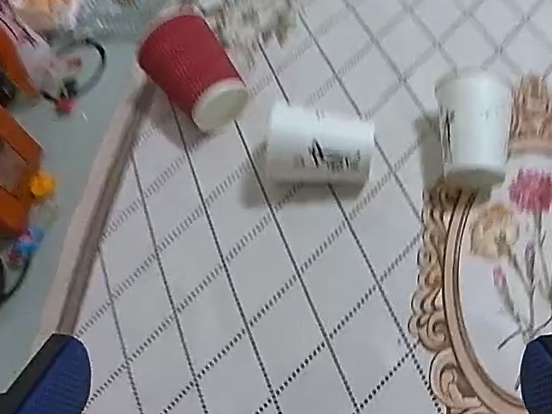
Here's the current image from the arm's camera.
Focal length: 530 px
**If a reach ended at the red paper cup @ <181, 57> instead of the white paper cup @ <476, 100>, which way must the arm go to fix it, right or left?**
Right

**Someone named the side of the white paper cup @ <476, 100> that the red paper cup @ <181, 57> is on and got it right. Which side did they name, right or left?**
Left

